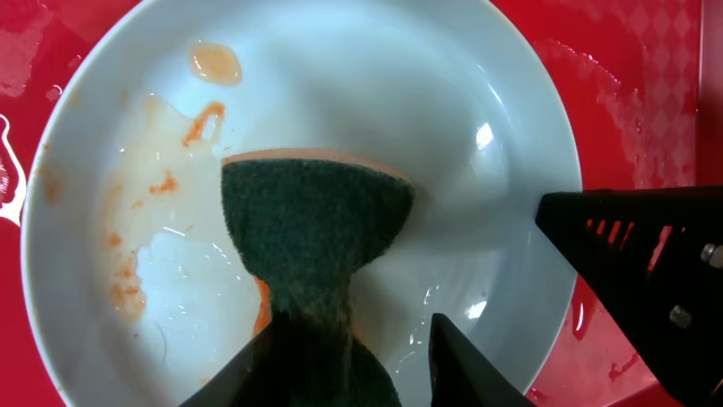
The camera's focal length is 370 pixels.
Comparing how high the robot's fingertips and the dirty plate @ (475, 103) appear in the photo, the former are lower.
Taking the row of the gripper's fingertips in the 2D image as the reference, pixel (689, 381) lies below it.
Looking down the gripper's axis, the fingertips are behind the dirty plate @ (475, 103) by 8.2 cm.
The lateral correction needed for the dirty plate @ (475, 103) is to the right.
